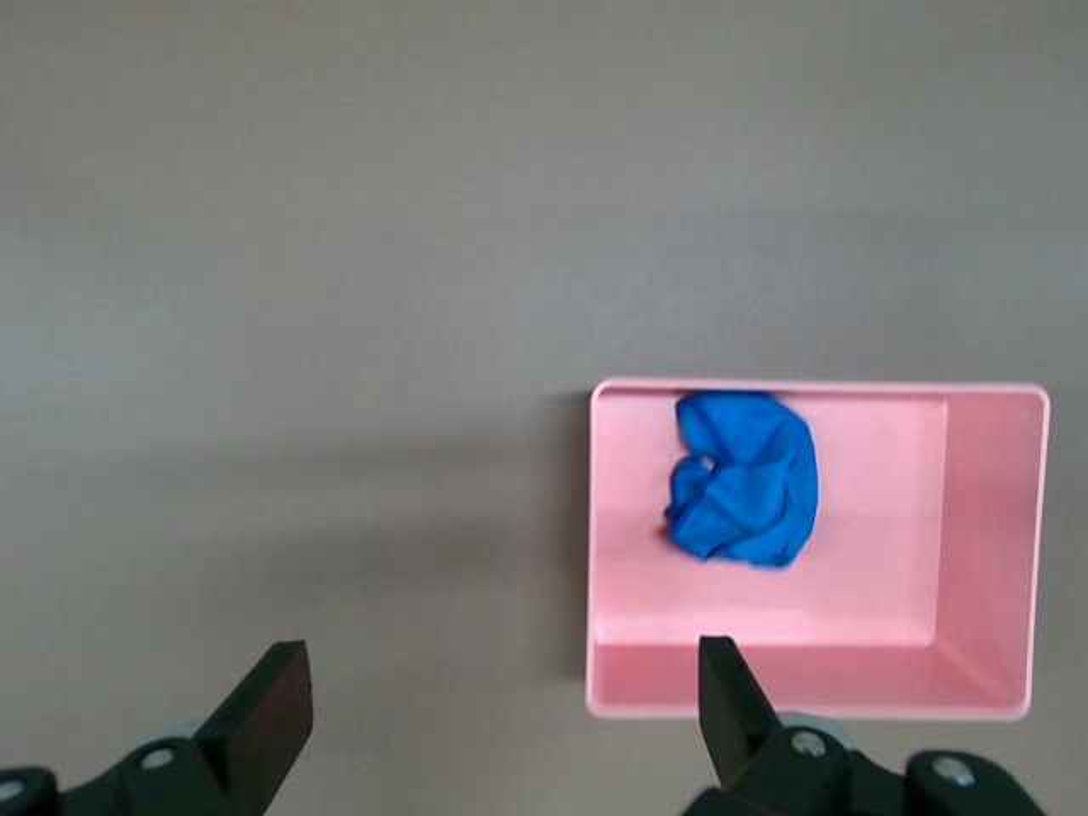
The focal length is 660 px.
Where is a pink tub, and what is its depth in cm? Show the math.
Location: (883, 509)
Opposite edges: (814, 713), (819, 385)
Apparent span = sqrt((819 - 814)^2 + (713 - 385)^2) = 328 px
Physical span ≈ 26.0 cm
Distance = focal length * physical span / apparent span = 660 * 26.0 / 328 = 52.3 cm
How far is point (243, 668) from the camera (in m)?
0.580
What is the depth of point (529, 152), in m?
0.543
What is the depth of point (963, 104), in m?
0.539
